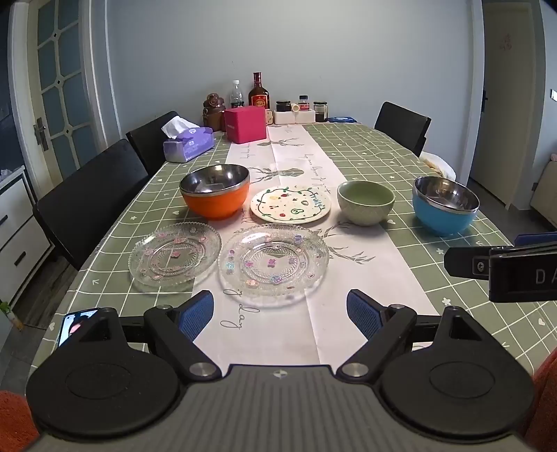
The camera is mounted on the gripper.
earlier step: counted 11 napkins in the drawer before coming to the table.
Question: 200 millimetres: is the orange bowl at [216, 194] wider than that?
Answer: No.

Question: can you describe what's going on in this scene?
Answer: a dining table with a checked cloth and a pale runner is set with clear plates, a patterned plate and a few metal-lined bowls. bottles, jars, a pink box and a tissue pack sit toward the far end, with dark chairs around the table. black gripper parts show at the bottom and right edge of the view.

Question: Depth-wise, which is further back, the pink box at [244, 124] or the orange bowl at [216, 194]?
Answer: The pink box.

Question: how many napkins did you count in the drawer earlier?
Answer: i counted 11 napkins in the drawer.

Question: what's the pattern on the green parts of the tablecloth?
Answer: it's a grid of thin lines that makes a checked pattern.

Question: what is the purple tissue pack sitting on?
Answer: it's sitting on the table, on the checked part of the tablecloth.

